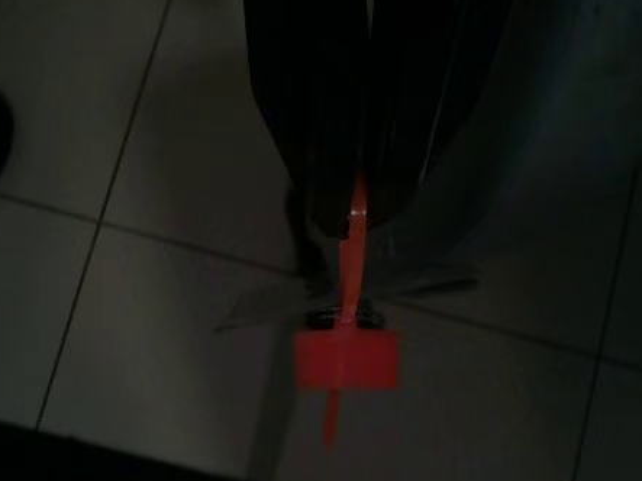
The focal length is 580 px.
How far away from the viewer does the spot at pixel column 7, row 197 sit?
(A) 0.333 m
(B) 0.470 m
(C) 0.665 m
C
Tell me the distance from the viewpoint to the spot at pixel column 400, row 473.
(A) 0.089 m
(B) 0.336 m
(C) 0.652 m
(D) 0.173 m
C
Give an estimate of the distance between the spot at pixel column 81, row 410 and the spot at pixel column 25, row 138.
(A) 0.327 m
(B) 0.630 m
A
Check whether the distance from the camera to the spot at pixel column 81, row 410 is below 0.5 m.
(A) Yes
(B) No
B
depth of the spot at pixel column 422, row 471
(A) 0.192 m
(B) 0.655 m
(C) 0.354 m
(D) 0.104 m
B
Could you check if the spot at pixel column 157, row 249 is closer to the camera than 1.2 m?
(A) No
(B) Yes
B
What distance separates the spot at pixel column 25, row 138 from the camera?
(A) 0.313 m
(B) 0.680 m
B
